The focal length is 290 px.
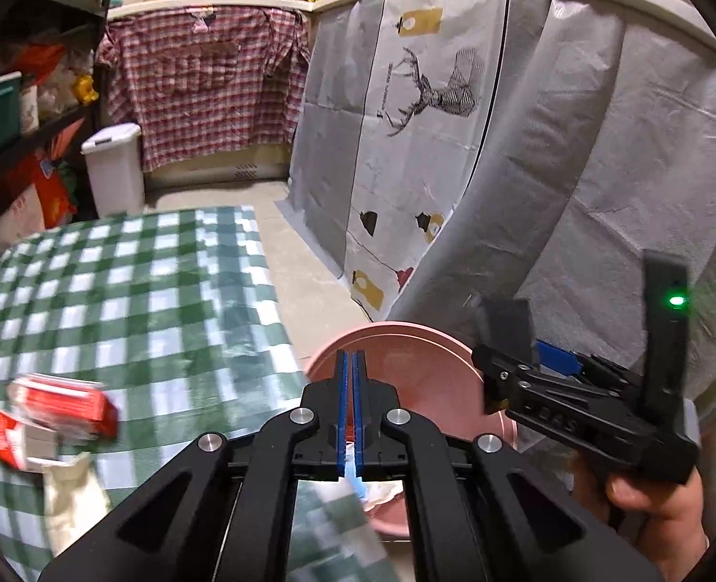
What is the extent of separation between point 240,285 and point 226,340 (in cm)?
7.6

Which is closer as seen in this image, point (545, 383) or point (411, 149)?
point (545, 383)

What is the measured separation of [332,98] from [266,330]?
27.61 inches

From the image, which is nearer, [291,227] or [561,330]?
[561,330]

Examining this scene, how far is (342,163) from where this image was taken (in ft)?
2.314

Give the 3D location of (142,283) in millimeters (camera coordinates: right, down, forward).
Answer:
(-243, -7, 267)

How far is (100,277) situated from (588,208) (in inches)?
23.19

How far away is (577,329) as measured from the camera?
280mm

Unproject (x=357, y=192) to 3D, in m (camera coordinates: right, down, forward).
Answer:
(-0.001, -0.232, 0.663)

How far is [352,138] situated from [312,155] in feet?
0.917

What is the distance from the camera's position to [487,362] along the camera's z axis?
0.176 meters

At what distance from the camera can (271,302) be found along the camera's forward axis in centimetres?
30.0

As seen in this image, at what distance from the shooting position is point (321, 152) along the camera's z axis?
81.1 cm

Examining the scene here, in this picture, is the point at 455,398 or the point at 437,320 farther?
the point at 437,320

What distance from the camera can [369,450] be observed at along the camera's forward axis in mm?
70

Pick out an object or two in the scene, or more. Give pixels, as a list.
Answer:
- pale scrap (352,478)

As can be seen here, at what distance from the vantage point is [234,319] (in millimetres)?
267

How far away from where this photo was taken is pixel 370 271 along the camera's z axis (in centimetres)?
69.4
